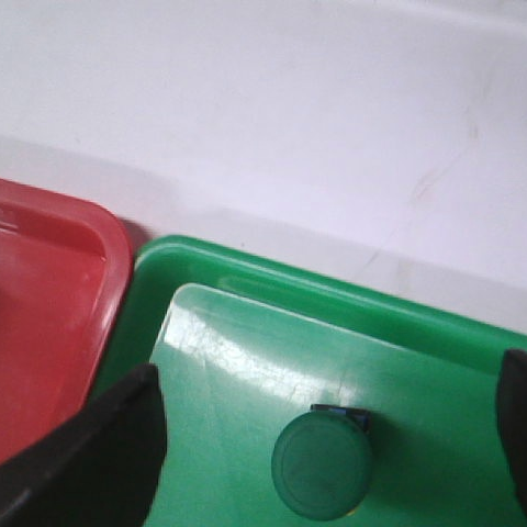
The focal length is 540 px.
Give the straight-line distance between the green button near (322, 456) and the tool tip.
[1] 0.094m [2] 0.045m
1
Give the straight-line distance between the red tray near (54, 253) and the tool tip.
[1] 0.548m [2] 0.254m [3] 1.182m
2
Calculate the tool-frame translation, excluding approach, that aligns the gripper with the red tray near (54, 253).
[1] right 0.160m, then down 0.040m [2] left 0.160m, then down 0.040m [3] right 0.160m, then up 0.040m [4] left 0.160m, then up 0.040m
2
